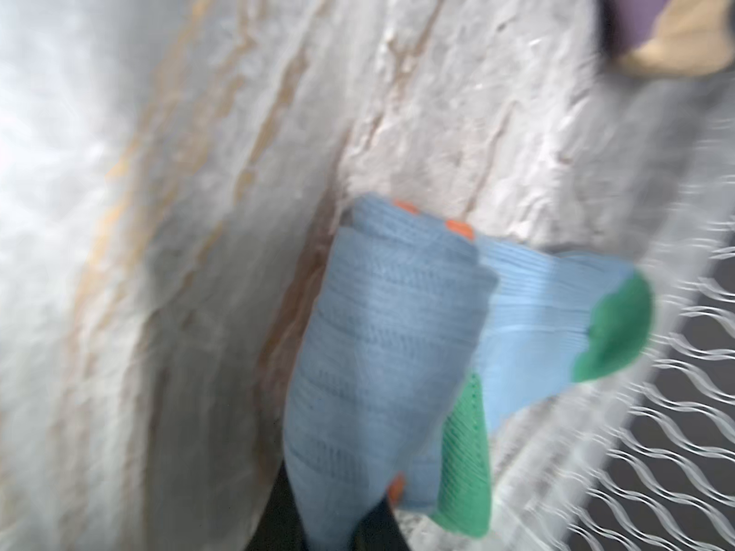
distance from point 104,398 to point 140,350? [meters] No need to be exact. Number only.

0.01

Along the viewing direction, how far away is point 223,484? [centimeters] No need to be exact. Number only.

8

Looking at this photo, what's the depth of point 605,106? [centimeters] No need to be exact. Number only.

14

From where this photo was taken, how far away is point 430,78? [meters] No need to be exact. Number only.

0.08

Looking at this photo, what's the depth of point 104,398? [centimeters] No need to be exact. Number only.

6

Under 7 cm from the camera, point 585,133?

no

